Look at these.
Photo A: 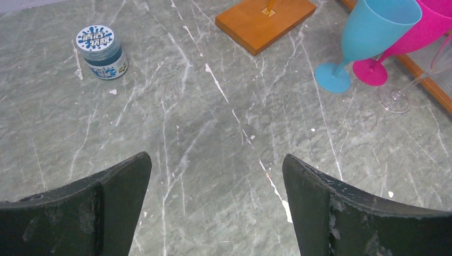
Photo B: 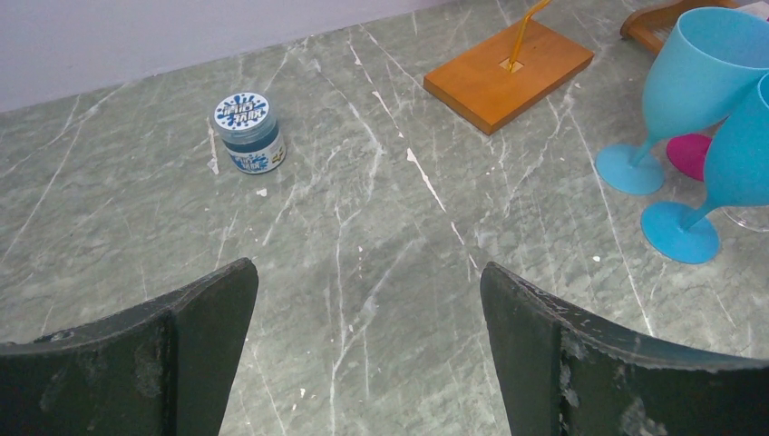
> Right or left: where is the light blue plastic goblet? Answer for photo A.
right
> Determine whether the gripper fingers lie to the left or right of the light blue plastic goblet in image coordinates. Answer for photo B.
left
